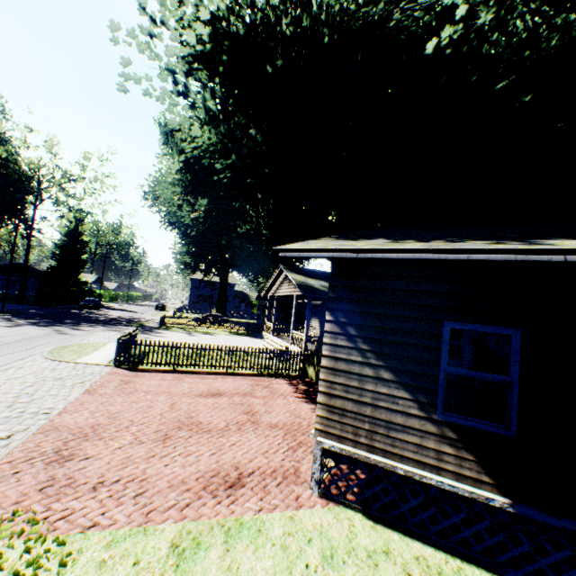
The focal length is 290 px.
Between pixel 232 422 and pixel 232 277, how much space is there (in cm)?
6620

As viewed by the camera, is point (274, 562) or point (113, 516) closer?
point (274, 562)

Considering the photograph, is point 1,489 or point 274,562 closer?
point 274,562

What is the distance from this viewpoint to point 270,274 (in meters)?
51.1

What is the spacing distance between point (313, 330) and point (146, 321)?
20139mm

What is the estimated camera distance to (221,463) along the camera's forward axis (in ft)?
20.4

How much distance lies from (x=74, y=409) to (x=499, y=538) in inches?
389

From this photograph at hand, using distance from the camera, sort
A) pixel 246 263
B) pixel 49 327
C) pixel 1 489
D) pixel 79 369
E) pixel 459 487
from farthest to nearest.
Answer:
pixel 49 327 > pixel 246 263 > pixel 79 369 > pixel 1 489 > pixel 459 487

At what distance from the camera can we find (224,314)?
5178cm

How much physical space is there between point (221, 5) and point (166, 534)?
11.1 m

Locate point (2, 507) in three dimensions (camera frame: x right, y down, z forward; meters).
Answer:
(-4.32, 3.31, 4.35)

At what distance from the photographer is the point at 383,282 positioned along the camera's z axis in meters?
5.36

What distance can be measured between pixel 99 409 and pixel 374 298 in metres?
8.27

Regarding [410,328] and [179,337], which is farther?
[179,337]

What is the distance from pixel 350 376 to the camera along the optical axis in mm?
5438

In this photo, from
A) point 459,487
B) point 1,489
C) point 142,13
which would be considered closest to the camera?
point 459,487

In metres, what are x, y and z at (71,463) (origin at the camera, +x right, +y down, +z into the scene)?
(-4.22, 3.42, 5.62)

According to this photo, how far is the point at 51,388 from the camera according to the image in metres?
9.34

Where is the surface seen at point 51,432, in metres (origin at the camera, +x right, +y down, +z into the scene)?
(-5.48, 3.35, 6.68)

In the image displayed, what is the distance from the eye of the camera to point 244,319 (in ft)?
210

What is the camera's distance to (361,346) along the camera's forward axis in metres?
5.41

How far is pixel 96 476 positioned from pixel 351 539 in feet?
15.1

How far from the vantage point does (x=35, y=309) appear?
3412 centimetres
